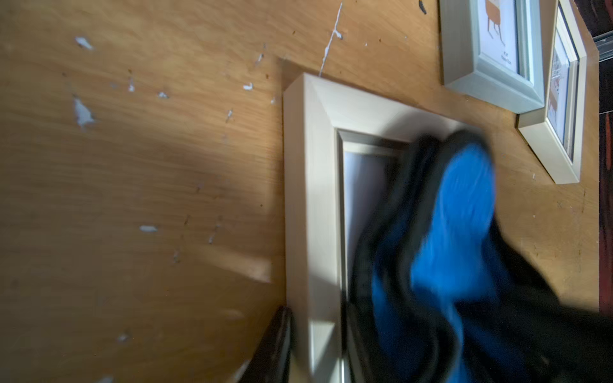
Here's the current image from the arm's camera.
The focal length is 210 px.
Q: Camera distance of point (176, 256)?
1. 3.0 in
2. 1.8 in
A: 1.
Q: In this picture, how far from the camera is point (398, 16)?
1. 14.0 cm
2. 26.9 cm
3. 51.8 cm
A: 1.
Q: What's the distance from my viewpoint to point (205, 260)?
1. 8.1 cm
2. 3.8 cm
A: 1.
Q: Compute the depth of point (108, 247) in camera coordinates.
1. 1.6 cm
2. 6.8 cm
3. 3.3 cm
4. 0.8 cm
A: 2.
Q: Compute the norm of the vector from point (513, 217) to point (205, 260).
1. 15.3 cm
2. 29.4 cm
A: 2.
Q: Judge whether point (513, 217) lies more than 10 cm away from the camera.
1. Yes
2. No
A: 1.
